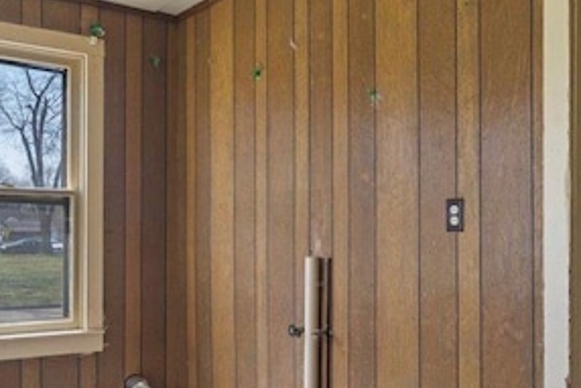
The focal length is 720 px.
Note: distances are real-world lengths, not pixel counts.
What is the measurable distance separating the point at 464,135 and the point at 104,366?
2374 mm

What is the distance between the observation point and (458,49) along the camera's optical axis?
8.88 ft

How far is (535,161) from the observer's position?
2410 mm

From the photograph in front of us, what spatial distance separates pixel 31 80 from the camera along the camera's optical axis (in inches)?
152

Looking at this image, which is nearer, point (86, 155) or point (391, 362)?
point (391, 362)

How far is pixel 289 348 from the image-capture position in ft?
11.1

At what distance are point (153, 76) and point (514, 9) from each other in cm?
230

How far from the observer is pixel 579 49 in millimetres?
2347

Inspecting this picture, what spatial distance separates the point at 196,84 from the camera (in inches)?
164

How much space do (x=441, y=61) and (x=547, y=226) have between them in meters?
0.78

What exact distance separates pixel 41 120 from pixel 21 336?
45.0 inches

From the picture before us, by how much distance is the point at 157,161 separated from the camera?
420cm

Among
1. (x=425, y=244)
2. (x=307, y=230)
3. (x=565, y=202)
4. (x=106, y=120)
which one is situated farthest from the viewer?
(x=106, y=120)

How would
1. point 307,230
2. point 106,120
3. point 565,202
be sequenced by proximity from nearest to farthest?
point 565,202
point 307,230
point 106,120

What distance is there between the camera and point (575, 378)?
7.36 feet

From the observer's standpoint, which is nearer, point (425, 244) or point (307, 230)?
point (425, 244)

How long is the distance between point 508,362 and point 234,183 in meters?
1.83

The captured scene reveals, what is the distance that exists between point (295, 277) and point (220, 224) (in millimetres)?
702

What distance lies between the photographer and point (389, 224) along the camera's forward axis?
293 cm

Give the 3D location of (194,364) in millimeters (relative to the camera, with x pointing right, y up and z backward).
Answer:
(-557, -988, -4063)

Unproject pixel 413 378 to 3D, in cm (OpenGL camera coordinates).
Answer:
(48, -73, -278)

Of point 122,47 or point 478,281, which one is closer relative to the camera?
point 478,281

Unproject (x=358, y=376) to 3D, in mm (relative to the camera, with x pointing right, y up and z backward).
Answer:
(292, -786, -3025)
